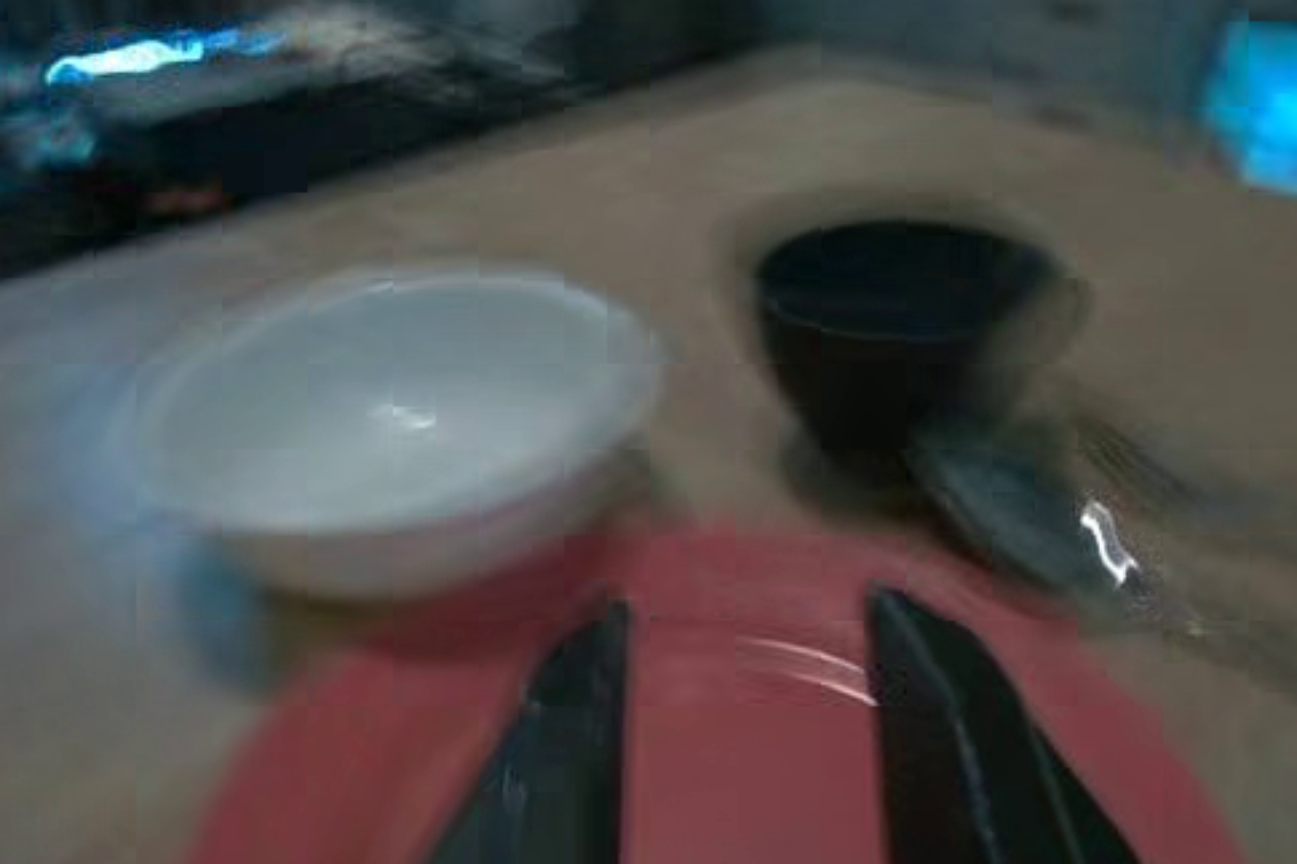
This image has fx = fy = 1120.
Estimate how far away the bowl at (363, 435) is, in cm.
32.7
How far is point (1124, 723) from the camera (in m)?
0.259
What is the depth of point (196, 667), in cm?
31.4
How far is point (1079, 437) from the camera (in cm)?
36.3
